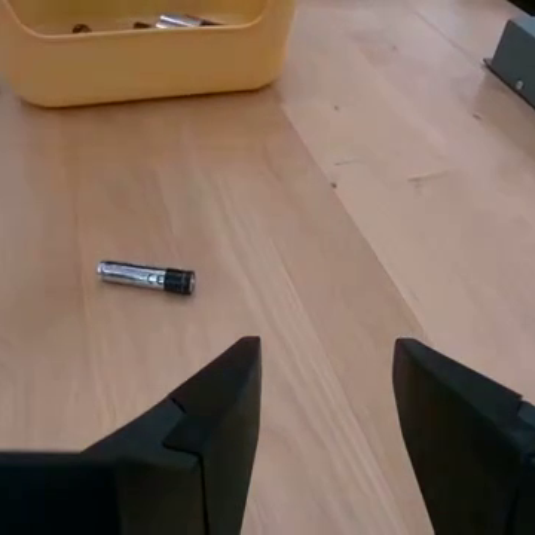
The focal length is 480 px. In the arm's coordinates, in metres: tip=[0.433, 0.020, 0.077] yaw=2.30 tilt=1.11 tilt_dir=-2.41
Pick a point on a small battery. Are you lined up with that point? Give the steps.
Small battery: pixel (168, 280)
Going straight down, the gripper lands at: (315, 482)
Offset right in the image ≈ -0.063 m
Offset up in the image ≈ 0.081 m
Image right, in the arm's axes = (cos(yaw), sin(yaw)) = (cos(2.30), sin(2.30)) = (-0.666, 0.746)
Image up, in the arm's axes = (-sin(yaw), cos(yaw)) = (-0.746, -0.666)
Move = offset right × image right + offset up × image up = -0.063 × (-0.666, 0.746) + 0.081 × (-0.746, -0.666) = (-0.018, -0.101) m
New position = tip + move = (0.433, 0.020) + (-0.018, -0.101) = (0.415, -0.081) m
Distance to move = √((-0.018)² + (-0.101)²) = 0.103 m
Lined up (within 0.02 m)? 0.103 ≥ 0.02, so no
